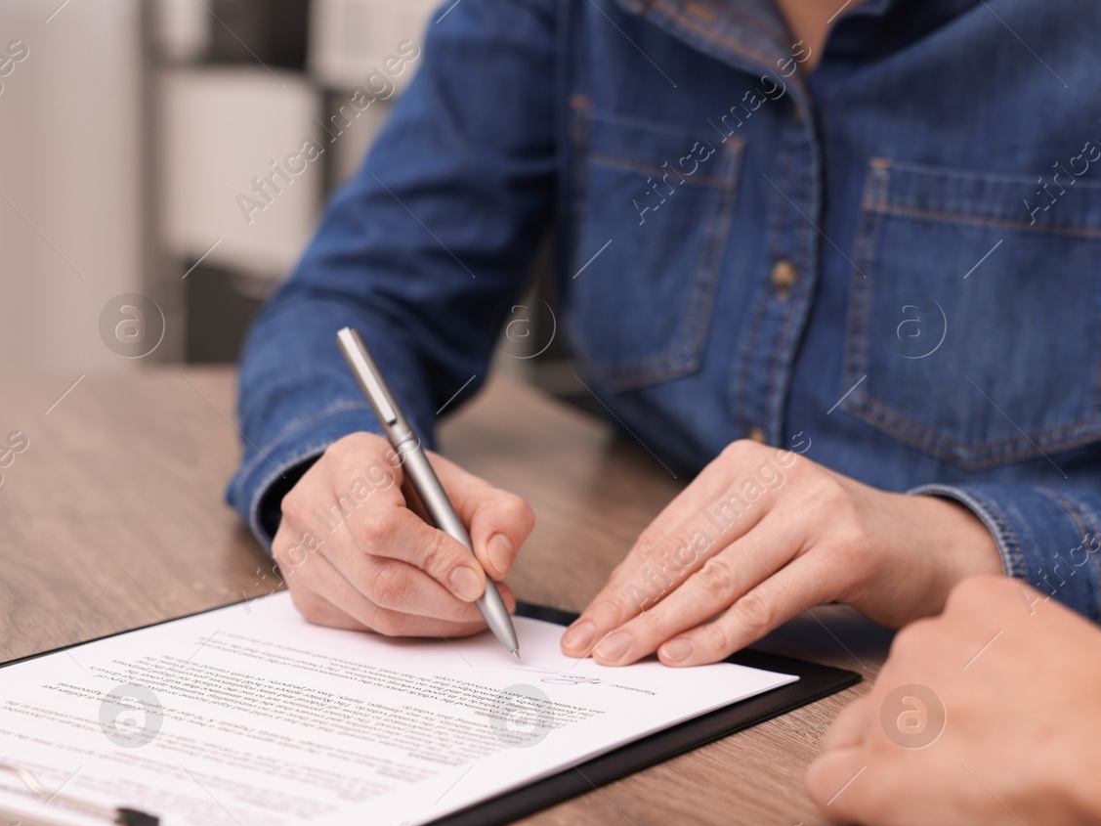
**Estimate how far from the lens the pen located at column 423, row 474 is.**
595 mm.

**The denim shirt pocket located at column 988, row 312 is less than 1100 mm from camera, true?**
Yep.

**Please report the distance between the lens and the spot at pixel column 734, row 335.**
801 mm.

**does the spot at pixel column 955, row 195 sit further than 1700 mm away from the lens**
Nope.

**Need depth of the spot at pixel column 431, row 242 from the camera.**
855 mm.

